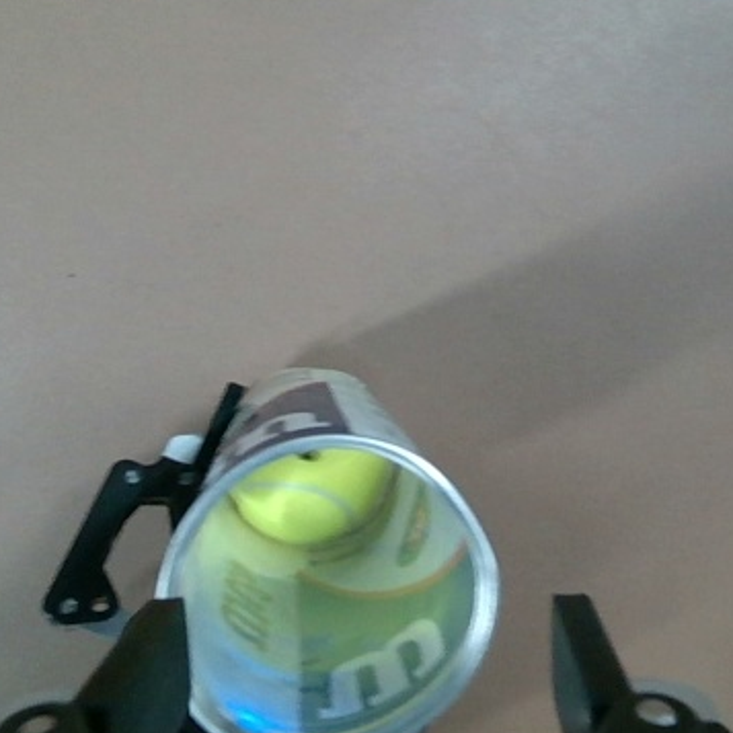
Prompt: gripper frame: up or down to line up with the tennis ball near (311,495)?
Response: down

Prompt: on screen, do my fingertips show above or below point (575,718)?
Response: above

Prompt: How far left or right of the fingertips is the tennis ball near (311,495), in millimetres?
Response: left by 31

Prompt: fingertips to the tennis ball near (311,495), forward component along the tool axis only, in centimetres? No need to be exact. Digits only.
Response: 15

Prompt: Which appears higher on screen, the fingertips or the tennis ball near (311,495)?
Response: the tennis ball near (311,495)

